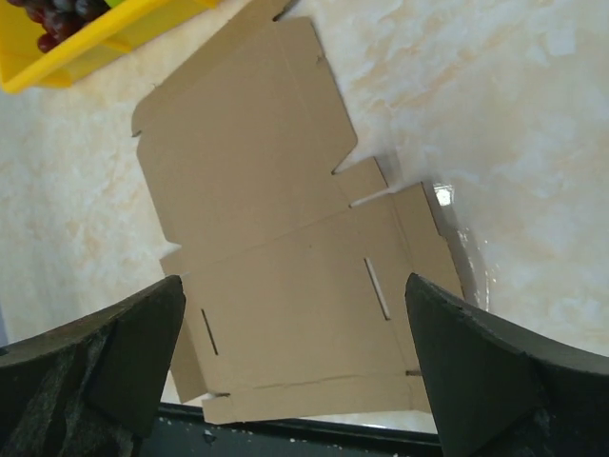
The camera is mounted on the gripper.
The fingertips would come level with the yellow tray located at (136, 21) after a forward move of 28 centimeters.
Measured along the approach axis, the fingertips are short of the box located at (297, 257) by 11 centimeters.
